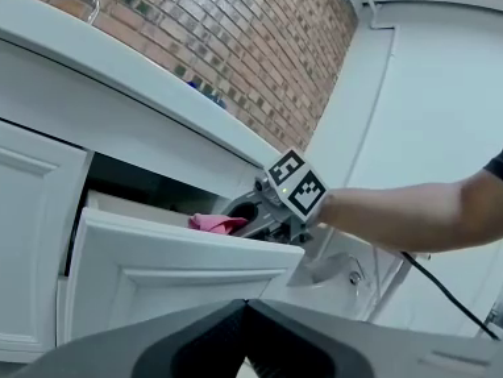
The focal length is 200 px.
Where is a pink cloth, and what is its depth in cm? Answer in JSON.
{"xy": [213, 223], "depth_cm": 26.6}
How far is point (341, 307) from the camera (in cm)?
59.3
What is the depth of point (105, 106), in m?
0.238
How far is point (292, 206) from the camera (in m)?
0.271
